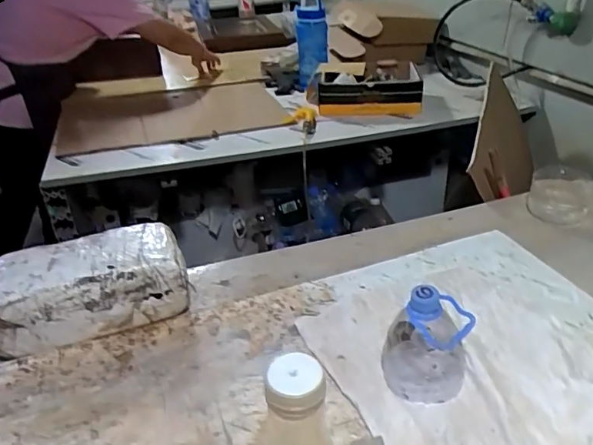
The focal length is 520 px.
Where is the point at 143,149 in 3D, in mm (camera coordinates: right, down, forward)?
(-438, -209, 1510)

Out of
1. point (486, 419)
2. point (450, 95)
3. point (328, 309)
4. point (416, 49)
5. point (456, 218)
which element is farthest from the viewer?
point (416, 49)

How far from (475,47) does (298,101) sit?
0.686 meters

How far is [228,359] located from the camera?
677mm

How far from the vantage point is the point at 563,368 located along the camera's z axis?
58.8 centimetres

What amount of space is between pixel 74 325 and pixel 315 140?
93.1 centimetres

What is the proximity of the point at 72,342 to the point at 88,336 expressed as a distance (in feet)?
0.067

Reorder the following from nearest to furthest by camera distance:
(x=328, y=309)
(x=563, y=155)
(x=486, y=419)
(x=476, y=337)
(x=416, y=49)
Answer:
(x=486, y=419)
(x=476, y=337)
(x=328, y=309)
(x=563, y=155)
(x=416, y=49)

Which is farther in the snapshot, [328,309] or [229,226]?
[229,226]

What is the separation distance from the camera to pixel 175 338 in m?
0.721

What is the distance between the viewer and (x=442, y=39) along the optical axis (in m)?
1.951

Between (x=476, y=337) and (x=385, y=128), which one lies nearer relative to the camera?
(x=476, y=337)

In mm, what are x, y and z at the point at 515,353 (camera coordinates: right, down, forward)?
(277, 166, 638)

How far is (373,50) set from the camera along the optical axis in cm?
230.8

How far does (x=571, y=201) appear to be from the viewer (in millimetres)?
931

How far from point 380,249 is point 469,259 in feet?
0.507

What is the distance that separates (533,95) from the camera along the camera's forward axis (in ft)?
5.089

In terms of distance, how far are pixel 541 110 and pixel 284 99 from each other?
906 millimetres

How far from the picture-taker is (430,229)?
3.068 feet

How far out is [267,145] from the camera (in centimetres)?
151.4

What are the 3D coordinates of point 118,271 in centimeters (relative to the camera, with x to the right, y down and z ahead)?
(-23.7, 6.5, 70.3)

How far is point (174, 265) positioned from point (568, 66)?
1220 mm

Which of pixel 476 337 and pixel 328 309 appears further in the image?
pixel 328 309
